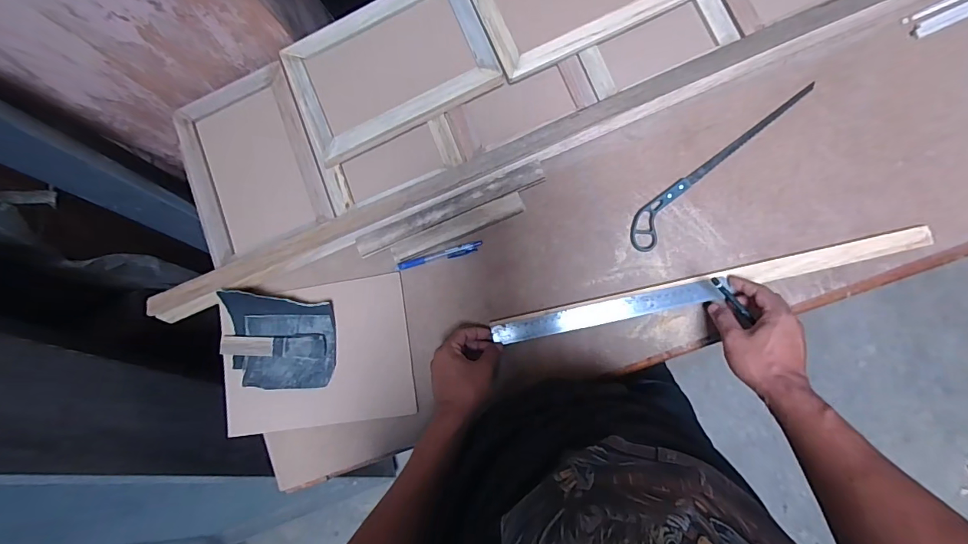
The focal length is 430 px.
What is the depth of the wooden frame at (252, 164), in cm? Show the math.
Edge pixels: (220, 87), (275, 239)
Physical span parallel to the image plane ≈ 25.5 cm
Span in pixels = √((275 - 220)² + (239 - 87)²) = 162 px
Depth = focal length × physical span / span in pixels = 430 × 25.5 / 162 = 67.7 cm
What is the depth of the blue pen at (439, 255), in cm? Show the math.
Edge pixels: (396, 268), (482, 244)
Physical span parallel to the image plane ≈ 13.3 cm
Span in pixels = √((482 - 396)² + (268 - 244)²) = 89 px
Depth = focal length × physical span / span in pixels = 430 × 13.3 / 89 = 64.3 cm
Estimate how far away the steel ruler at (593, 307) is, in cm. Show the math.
Edge pixels: (490, 334), (718, 287)
Physical span parallel to the image plane ≈ 32.5 cm
Span in pixels = √((718 - 490)² + (334 - 287)²) = 233 px
Depth = focal length × physical span / span in pixels = 430 × 32.5 / 233 = 60.0 cm
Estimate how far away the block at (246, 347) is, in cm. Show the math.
Edge pixels: (220, 345), (273, 346)
Physical span parallel to the image plane ≈ 8.2 cm
Span in pixels = √((273 - 220)² + (346 - 345)²) = 53 px
Depth = focal length × physical span / span in pixels = 430 × 8.2 / 53 = 66.5 cm
